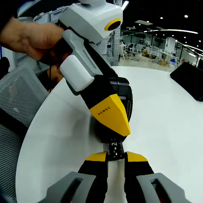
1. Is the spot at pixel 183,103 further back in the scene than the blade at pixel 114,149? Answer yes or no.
yes
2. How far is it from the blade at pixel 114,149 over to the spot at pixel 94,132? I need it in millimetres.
64 mm
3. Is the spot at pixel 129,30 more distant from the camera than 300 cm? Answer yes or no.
yes
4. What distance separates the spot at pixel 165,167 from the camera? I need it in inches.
3.5 in
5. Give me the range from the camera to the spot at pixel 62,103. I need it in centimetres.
24.1 cm
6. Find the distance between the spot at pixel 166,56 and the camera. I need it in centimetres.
297.0 cm
